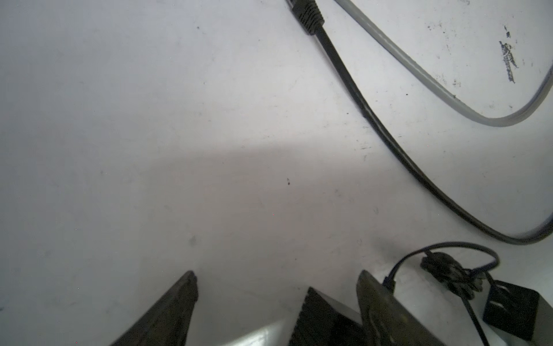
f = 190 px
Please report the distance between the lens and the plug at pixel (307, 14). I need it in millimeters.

130

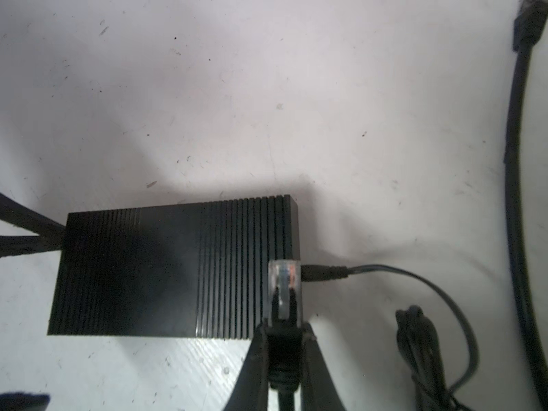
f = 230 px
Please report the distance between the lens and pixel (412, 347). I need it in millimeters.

105

